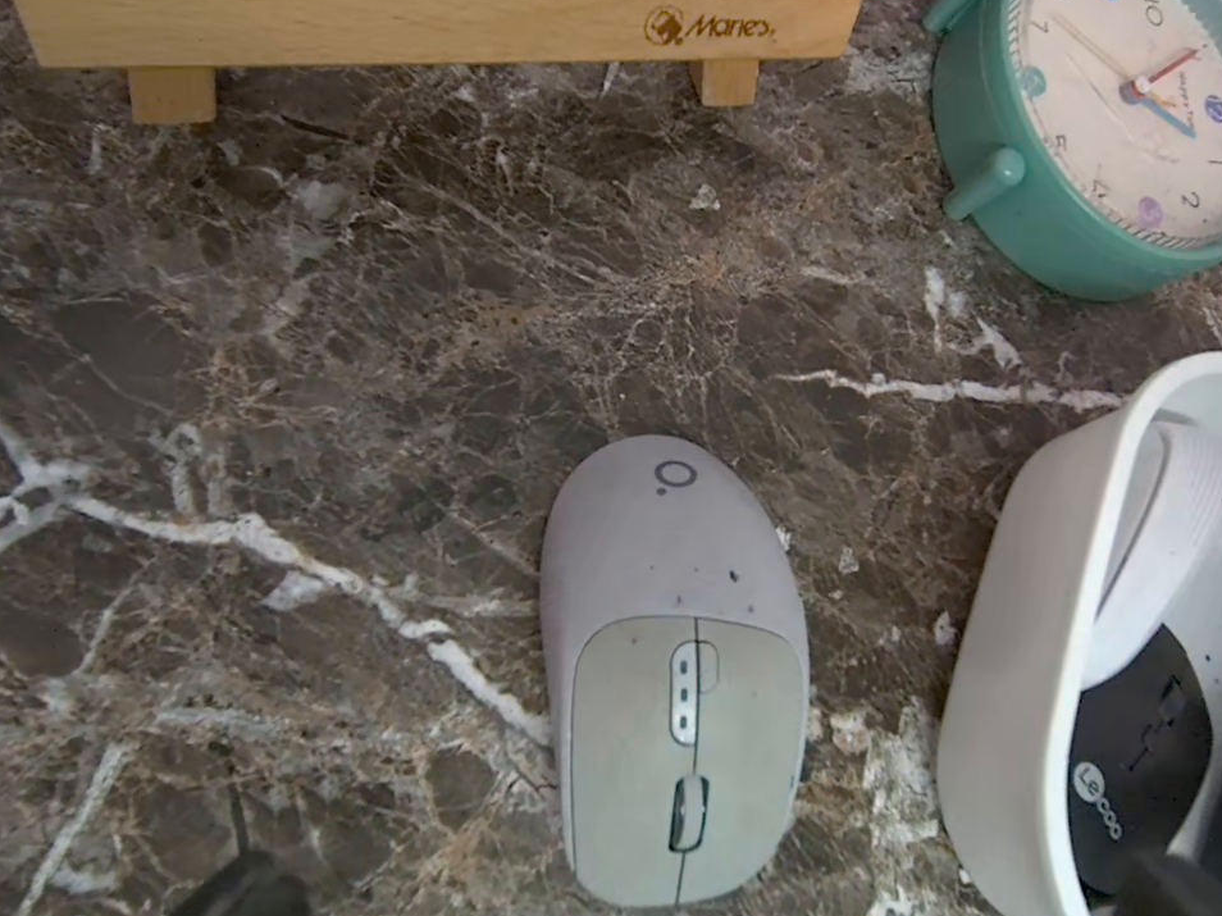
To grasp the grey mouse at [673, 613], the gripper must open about 6.1 centimetres.
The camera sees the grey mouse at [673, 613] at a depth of 20.0 centimetres.
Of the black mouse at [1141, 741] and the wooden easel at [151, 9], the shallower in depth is the wooden easel.
